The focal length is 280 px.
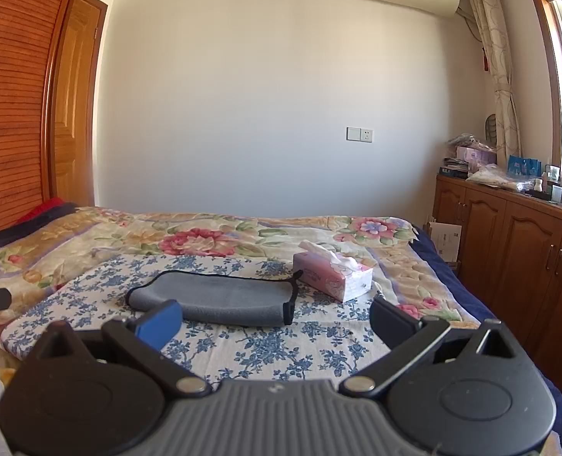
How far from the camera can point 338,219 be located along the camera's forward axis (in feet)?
3.703

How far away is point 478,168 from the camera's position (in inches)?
53.96

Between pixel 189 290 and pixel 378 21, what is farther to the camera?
pixel 378 21

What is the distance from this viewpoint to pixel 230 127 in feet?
5.772

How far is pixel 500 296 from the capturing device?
101.5 centimetres

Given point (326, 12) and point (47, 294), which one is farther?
point (326, 12)

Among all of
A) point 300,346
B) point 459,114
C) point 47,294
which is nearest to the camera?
point 300,346

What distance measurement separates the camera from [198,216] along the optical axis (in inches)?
44.47

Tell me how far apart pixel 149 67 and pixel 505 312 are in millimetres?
2583

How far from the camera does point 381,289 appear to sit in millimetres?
619

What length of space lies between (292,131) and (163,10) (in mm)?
1381

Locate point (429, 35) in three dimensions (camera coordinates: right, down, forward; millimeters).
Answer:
(1071, -1387, 1491)

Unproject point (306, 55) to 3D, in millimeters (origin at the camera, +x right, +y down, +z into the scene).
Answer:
(171, -1125, 1607)

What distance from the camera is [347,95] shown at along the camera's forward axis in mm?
1670

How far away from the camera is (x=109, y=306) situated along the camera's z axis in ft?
1.466

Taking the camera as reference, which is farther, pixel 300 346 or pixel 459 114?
pixel 459 114

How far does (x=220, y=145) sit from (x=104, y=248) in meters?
1.198

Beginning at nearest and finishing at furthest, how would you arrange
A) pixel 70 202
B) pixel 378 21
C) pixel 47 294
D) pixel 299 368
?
pixel 299 368 < pixel 47 294 < pixel 70 202 < pixel 378 21

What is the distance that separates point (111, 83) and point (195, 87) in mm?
730

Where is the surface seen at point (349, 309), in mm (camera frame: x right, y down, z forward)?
(128, 151, 508)

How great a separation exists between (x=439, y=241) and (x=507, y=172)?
604mm

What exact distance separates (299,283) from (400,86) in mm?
1657

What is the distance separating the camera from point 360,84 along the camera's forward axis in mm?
1643
